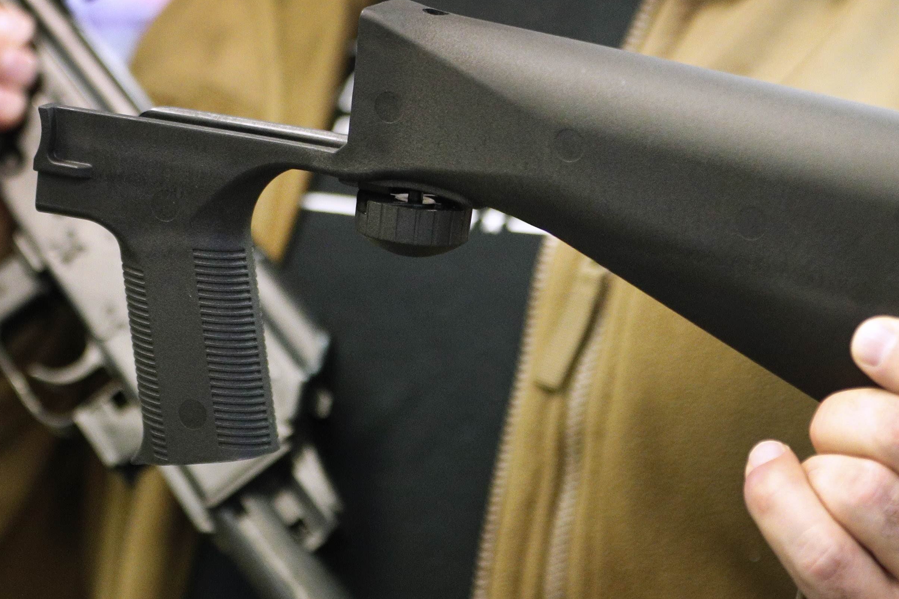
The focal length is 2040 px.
I'd like the distance from the camera to the surface at (730, 414).
(1) 46.8 centimetres (2) 71.0 centimetres (3) 107.9 centimetres
(2)
Can you tell me whether the surface at (741, 108) or the jacket zipper seen at (598, 321) is closer to the camera?
(1) the jacket zipper seen at (598, 321) (2) the surface at (741, 108)
(2)
Looking at this photo, is the surface at (321, 96) or the surface at (189, 173) farther from where the picture was taken?
(1) the surface at (189, 173) (2) the surface at (321, 96)
(2)
How far off is the black pistol grip seen at (174, 275) from whoever took this picture?
(1) 104.1 centimetres (2) 66.5 centimetres
(2)
How far off is the black pistol grip seen at (174, 275) from the jacket zipper seen at (598, 321)?
(1) 16.7 centimetres (2) 10.7 centimetres
(1)
